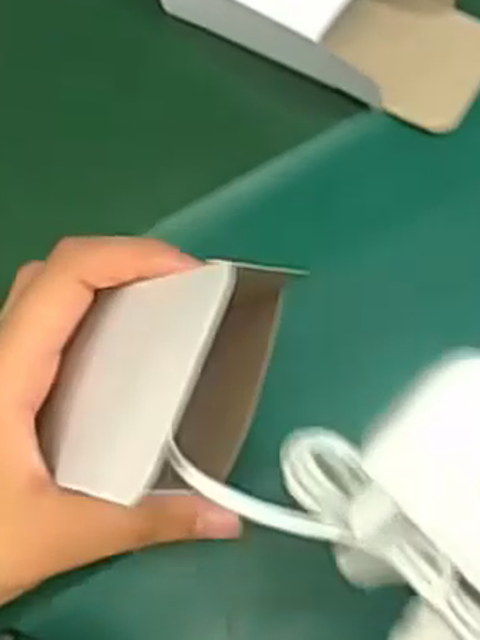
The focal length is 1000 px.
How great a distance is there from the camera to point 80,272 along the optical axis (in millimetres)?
304

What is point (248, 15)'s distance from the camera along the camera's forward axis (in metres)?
0.402

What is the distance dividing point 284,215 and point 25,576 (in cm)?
19.2

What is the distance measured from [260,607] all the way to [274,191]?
165 mm

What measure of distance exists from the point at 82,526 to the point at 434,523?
110 millimetres

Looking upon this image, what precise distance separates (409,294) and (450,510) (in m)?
0.206

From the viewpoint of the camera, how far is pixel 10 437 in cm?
30.0

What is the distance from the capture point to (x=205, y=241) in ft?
1.397

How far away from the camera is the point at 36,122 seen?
1.944 feet

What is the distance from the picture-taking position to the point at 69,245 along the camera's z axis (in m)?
0.305

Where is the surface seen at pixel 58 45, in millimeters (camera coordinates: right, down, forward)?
(-109, -164, 588)

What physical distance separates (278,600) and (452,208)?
17.2 centimetres

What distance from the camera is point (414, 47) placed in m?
0.425

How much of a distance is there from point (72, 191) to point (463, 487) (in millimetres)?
407

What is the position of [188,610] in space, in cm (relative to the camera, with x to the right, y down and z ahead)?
(-1.8, 10.1, 37.3)

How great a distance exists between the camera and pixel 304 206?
43.1cm

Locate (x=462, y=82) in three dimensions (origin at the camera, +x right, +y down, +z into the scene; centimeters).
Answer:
(9.6, -10.2, 41.9)

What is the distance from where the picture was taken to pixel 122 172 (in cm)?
60.1
